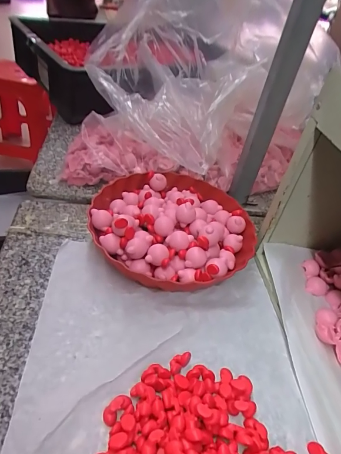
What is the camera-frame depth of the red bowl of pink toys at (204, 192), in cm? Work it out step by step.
Edge pixels: (87, 227), (255, 228)
Real size across the line of sight ≈ 25.3 cm
Size in pixels = √((255 - 87)² + (228 - 227)²) = 168 px
Focal length ≈ 330 px
Depth = focal length · real size / size in pixels = 330 · 25.3 / 168 = 49.7 cm
